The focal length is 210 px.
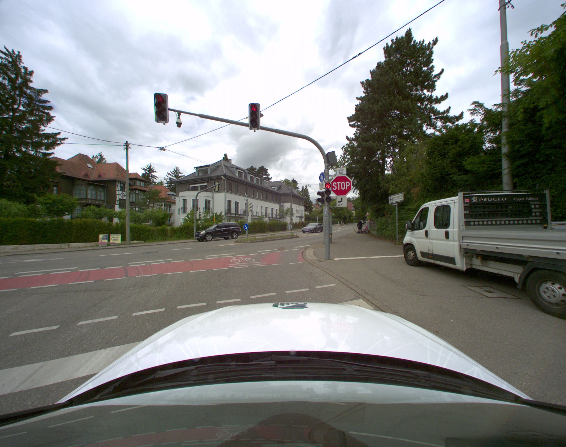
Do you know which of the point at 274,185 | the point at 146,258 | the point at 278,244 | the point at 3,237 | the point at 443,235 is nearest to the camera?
the point at 443,235

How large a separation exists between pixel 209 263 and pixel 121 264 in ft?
11.5

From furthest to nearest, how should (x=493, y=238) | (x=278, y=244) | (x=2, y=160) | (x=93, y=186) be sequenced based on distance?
(x=93, y=186) > (x=2, y=160) > (x=278, y=244) > (x=493, y=238)

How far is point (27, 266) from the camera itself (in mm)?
8757

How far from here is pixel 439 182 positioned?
963 cm

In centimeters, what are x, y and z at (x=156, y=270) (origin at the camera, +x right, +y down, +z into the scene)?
(-440, 159, 711)

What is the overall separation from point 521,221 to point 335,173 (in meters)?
5.72

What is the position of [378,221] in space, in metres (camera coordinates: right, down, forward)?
(7.85, -0.07, 18.09)

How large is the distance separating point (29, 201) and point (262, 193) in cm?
3415

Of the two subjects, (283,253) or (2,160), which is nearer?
(283,253)

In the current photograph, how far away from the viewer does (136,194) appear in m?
44.7

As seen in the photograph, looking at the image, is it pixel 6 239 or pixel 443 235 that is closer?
pixel 443 235

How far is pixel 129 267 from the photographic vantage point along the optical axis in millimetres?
7843

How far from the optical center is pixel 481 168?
288 inches

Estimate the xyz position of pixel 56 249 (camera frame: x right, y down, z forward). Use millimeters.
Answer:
(-19955, 2333, 18353)

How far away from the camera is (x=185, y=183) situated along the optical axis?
130ft

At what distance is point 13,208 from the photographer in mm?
21934

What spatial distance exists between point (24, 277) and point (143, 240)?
17603 mm

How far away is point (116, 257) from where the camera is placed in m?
10.5

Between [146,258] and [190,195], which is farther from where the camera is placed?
[190,195]

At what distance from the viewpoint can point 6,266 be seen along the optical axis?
355 inches

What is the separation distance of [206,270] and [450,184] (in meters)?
10.5

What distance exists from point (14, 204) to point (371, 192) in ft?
121
